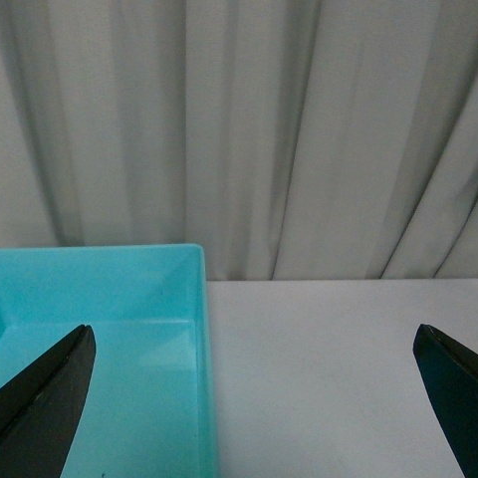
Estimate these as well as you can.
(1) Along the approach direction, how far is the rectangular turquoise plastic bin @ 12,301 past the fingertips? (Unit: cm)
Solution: 27.6 centimeters or so.
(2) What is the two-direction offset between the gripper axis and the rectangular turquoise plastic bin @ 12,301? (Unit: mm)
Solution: Aligning the claw with the rectangular turquoise plastic bin @ 12,301 in gripper coordinates takes 234 millimeters left and 208 millimeters down.
